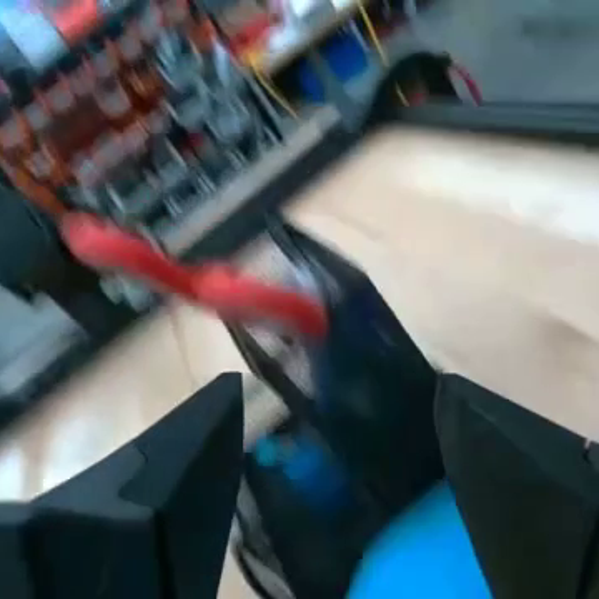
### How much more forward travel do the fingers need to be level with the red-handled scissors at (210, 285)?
4.4 cm

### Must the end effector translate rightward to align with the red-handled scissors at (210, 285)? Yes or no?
no

